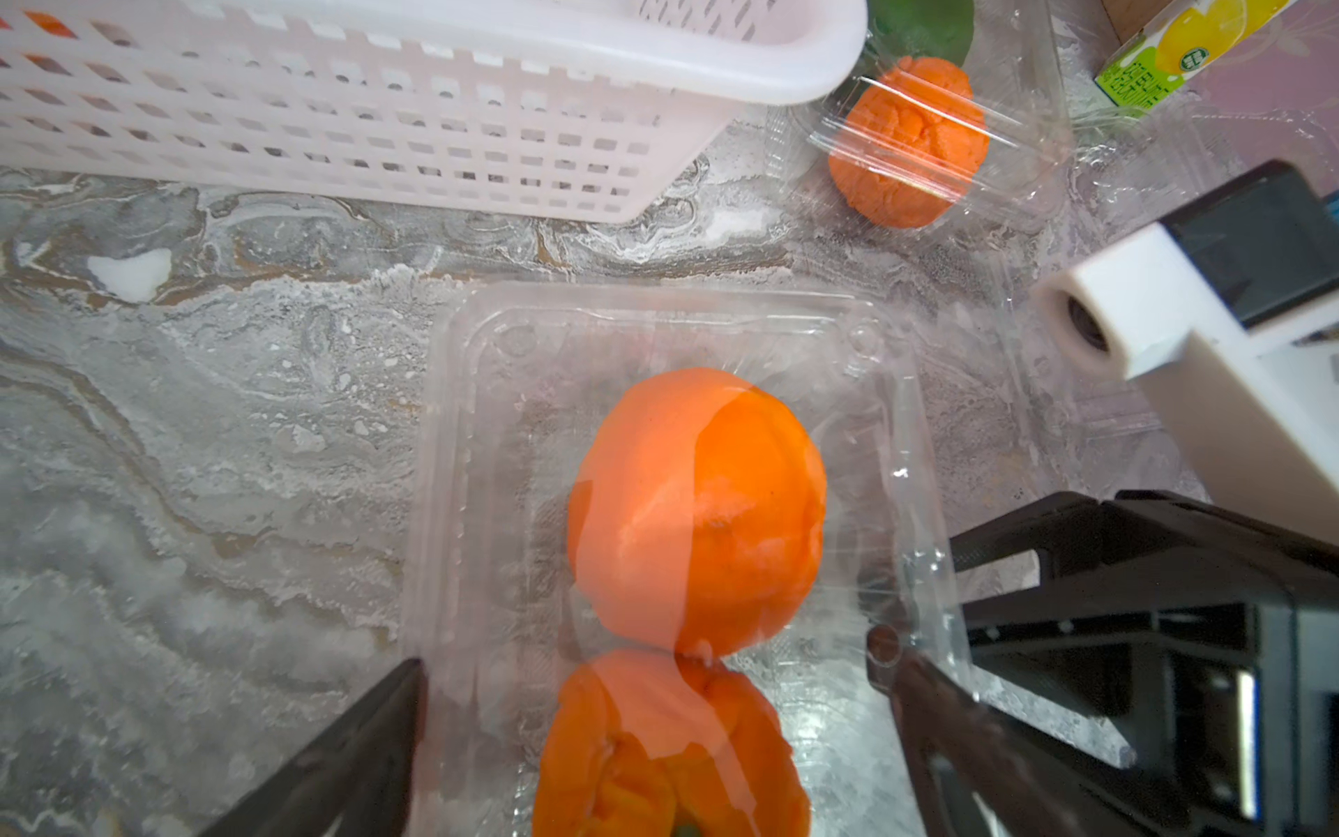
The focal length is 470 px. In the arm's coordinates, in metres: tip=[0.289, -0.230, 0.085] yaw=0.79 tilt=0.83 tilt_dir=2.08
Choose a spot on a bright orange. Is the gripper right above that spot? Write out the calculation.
Bright orange: pixel (690, 559)
Going straight down, the gripper lands at: (602, 635)
Error right in the picture: about 0.009 m
Error up in the picture: about 0.023 m
Picture right, in the arm's axes = (cos(yaw), sin(yaw)) = (cos(0.79), sin(0.79)) = (0.704, 0.710)
Picture up, in the arm's axes = (-sin(yaw), cos(yaw)) = (-0.710, 0.704)
Move = error right * picture right + error up * picture up = 0.009 * (0.704, 0.710) + 0.023 * (-0.710, 0.704) = (-0.010, 0.023) m
Target = tip + move = (0.289, -0.230) + (-0.010, 0.023) = (0.279, -0.207) m
Length of the move = sqrt((-0.010)^2 + 0.023^2) = 0.025 m
Lined up (within 0.02 m)? 0.025 >= 0.02, so no
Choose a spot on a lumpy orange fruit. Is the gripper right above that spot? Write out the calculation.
Lumpy orange fruit: pixel (927, 126)
Going straight down, the gripper lands at: (602, 635)
Error right in the picture: about 0.122 m
Error up in the picture: about 0.190 m
Picture right, in the arm's axes = (cos(yaw), sin(yaw)) = (cos(0.79), sin(0.79)) = (0.704, 0.710)
Picture up, in the arm's axes = (-sin(yaw), cos(yaw)) = (-0.710, 0.704)
Move = error right * picture right + error up * picture up = 0.122 * (0.704, 0.710) + 0.190 * (-0.710, 0.704) = (-0.049, 0.220) m
Target = tip + move = (0.289, -0.230) + (-0.049, 0.220) = (0.240, -0.010) m
Length of the move = sqrt((-0.049)^2 + 0.220^2) = 0.225 m
Lined up (within 0.02 m)? 0.225 >= 0.02, so no
